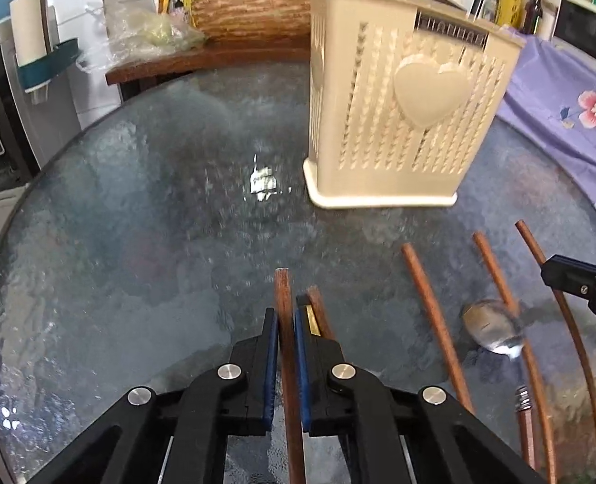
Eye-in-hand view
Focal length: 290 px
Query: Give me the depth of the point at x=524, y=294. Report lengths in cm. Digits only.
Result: 17.6
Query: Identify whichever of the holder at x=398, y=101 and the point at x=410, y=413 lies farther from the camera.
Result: holder at x=398, y=101
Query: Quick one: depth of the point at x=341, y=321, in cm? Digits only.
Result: 16.2
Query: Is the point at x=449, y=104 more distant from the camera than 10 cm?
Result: Yes.
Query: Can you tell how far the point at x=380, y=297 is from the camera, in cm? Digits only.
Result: 17.3
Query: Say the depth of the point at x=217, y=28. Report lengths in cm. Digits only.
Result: 56.1
